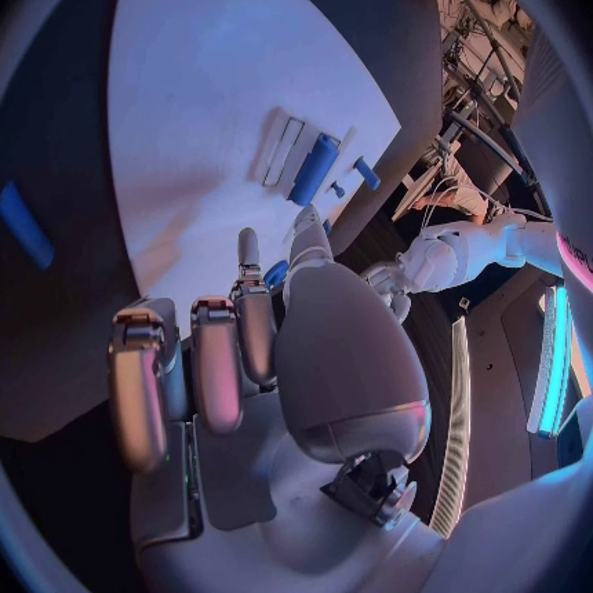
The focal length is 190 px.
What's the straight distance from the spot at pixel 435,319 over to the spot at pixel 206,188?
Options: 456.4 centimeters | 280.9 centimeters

280.9 centimeters

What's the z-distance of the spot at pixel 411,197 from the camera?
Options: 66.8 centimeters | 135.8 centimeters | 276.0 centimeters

135.8 centimeters

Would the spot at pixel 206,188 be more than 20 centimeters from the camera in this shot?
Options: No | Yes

No

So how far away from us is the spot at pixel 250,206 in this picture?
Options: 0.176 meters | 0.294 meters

0.176 meters

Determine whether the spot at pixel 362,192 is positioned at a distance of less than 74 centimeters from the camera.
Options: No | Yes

Yes

